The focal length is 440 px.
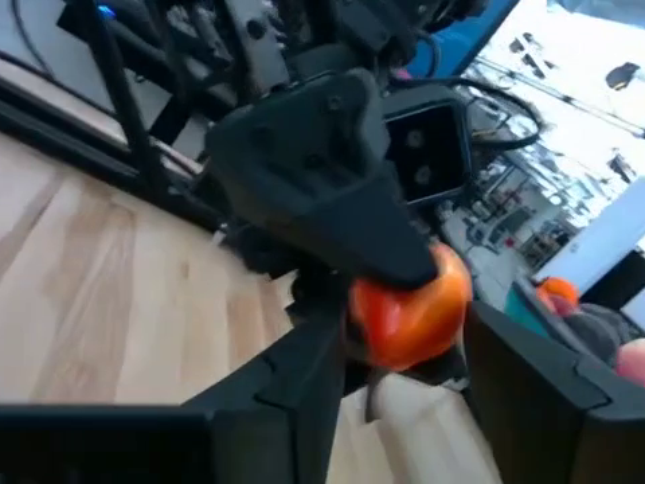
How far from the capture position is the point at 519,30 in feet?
13.98

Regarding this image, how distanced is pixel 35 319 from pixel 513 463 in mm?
332

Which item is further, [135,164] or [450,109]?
[135,164]

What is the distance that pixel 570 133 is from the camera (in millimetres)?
4038

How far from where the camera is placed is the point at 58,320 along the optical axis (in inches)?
12.83

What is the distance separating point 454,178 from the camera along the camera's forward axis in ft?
0.68

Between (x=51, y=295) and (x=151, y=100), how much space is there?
0.56 meters

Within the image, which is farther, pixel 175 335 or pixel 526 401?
pixel 175 335

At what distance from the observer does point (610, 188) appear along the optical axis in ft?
12.22

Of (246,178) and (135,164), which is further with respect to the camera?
(135,164)

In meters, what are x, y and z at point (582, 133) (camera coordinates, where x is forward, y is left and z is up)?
(3.977, -2.518, 1.049)

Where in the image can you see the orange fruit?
(407, 307)

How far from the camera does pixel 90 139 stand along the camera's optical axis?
20.23 inches

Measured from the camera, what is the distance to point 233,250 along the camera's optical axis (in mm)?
553

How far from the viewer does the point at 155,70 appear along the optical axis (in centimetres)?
80.0

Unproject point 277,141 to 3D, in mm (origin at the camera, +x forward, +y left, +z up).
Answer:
(133, 13, 30)

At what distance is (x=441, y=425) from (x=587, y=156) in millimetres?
4293

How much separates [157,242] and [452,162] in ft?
1.18
